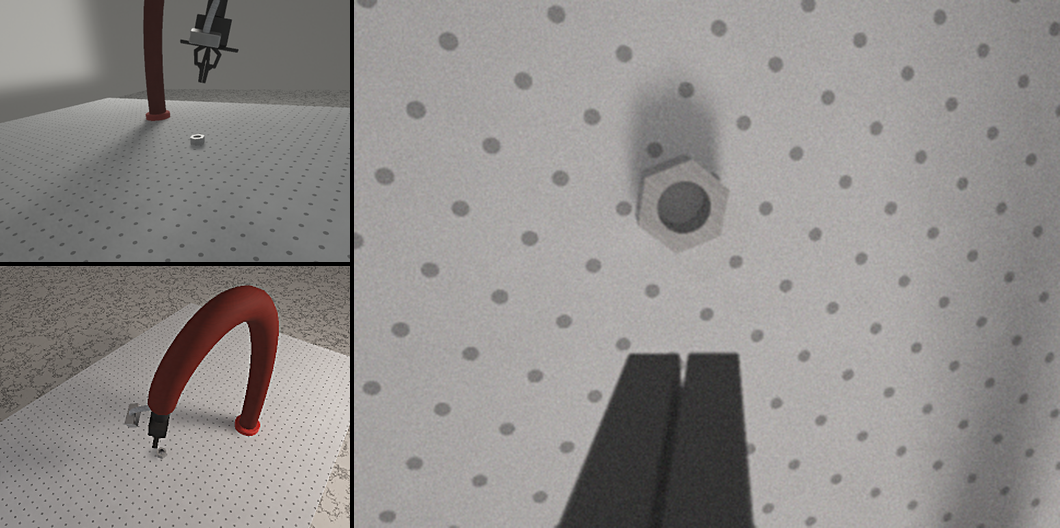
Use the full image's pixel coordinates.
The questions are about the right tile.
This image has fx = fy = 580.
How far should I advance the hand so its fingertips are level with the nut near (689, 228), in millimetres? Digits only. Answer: 134
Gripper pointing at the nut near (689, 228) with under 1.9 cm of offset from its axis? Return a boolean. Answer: false
